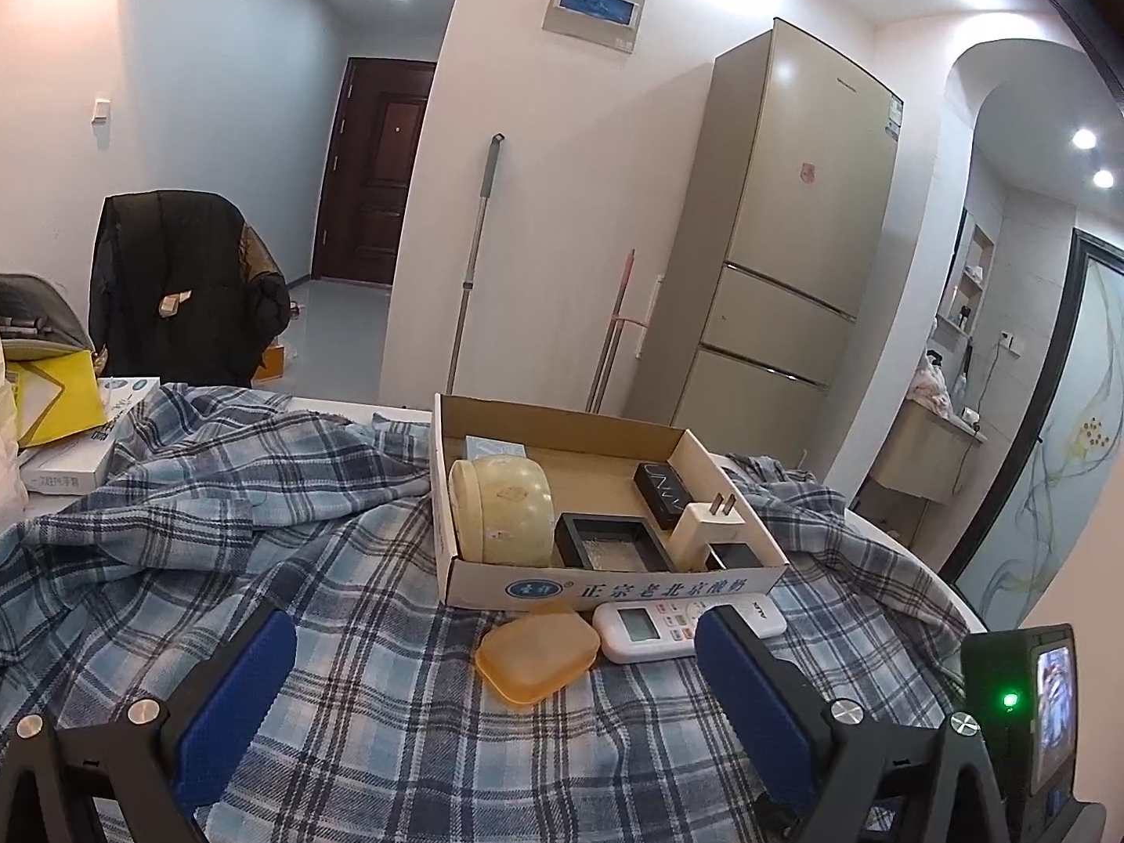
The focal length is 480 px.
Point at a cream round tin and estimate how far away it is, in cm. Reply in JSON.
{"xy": [502, 508], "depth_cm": 23.7}
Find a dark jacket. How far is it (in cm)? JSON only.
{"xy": [177, 285], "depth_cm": 106.6}
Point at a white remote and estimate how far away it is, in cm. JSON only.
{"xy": [655, 626], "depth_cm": 25.4}
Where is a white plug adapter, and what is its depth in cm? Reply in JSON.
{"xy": [710, 532], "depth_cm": 30.4}
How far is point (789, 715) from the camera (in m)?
0.064
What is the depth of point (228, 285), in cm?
113.7
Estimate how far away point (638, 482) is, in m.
0.401
